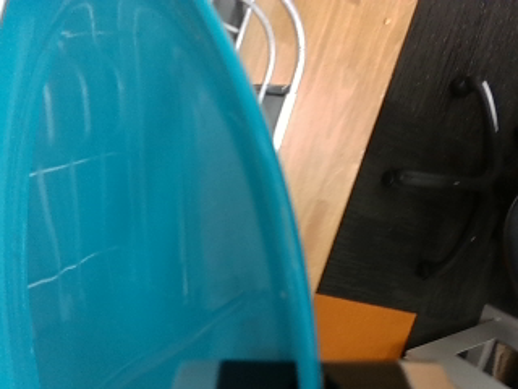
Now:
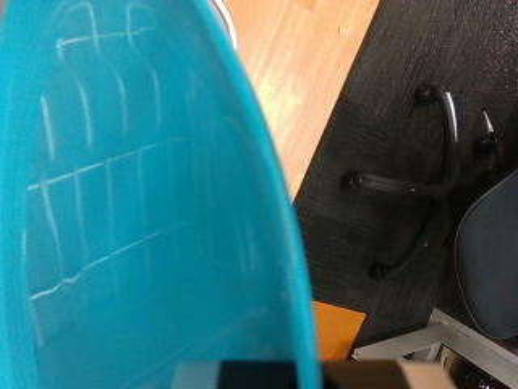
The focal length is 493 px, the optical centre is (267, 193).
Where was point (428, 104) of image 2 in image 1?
[464, 95]
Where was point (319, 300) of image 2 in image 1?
[367, 302]
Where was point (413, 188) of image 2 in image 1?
[456, 182]
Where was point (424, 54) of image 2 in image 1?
[457, 45]
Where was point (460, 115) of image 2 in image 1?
[498, 104]
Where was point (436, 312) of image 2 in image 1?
[487, 308]
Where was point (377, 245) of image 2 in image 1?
[423, 242]
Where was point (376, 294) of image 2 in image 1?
[425, 292]
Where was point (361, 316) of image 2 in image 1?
[412, 317]
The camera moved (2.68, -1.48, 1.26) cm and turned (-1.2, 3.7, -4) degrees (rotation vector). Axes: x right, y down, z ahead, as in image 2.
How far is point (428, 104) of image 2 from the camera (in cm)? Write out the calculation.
In image 1: (464, 95)
Lens distortion: small
Without the rotation = (464, 95) rotated by (1.2, -3.7, 4) degrees = (435, 99)
Disparity in x = 435 − 428 = 7 px, too small to triangulate
Depth by eye ≈ 153.9 cm
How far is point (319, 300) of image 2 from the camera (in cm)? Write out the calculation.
In image 1: (367, 302)
Lens distortion: small
Without the rotation = (367, 302) rotated by (1.2, -3.7, 4) degrees = (327, 296)
Disparity in x = 327 − 319 = 8 px, too small to triangulate
Depth by eye ≈ 156.7 cm
